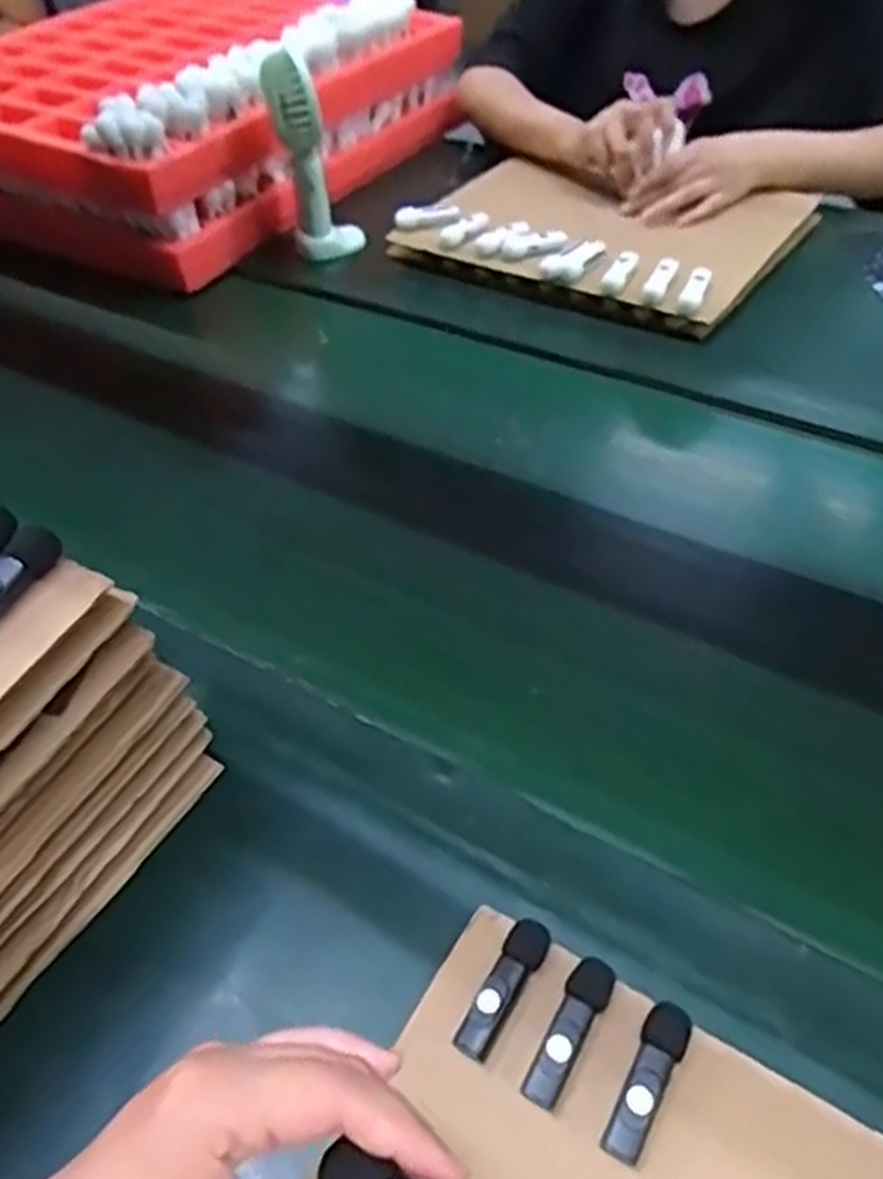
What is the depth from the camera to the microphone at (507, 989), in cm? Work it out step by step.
Opposite edges: (540, 923), (468, 1057)
Actual span across the view ~ 7.0 cm
Apparent span = sqrt((540 - 468)**2 + (1057 - 923)**2) = 152 px
Focal length ~ 930 px
Distance from the camera = focal length * actual span / apparent span = 930 * 7.0 / 152 = 42.8 cm
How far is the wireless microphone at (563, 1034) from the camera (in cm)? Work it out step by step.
Opposite edges: (603, 961), (532, 1102)
Actual span across the view ~ 7.0 cm
Apparent span = sqrt((603 - 532)**2 + (1102 - 961)**2) = 158 px
Distance from the camera = focal length * actual span / apparent span = 930 * 7.0 / 158 = 41.2 cm
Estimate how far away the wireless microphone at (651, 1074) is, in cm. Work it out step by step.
Opposite edges: (676, 1005), (619, 1160)
Actual span across the view ~ 7.0 cm
Apparent span = sqrt((676 - 619)**2 + (1160 - 1005)**2) = 165 px
Distance from the camera = focal length * actual span / apparent span = 930 * 7.0 / 165 = 39.5 cm
